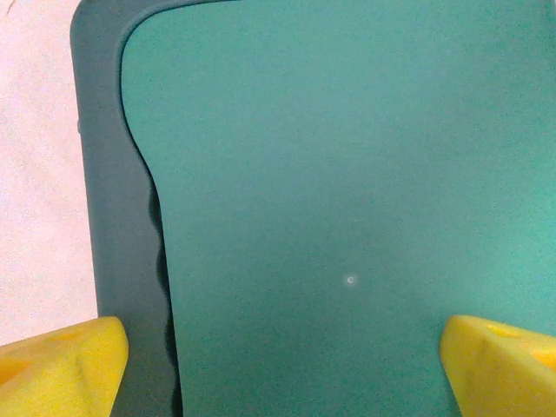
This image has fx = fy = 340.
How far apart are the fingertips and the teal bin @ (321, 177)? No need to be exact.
0.04 m
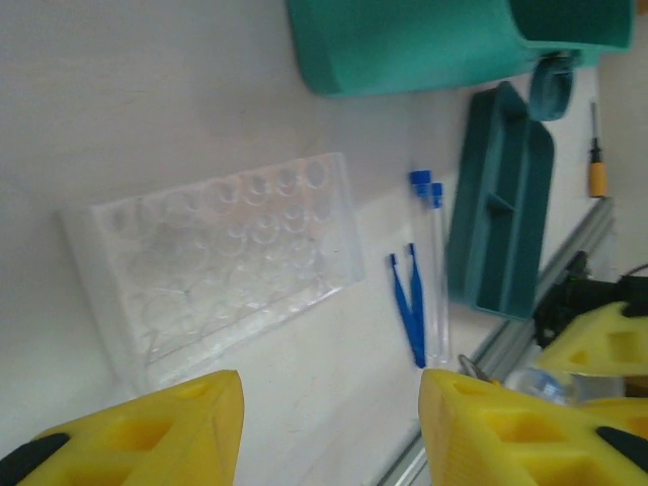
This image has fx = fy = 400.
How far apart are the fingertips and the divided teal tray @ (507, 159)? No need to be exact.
0.39 m
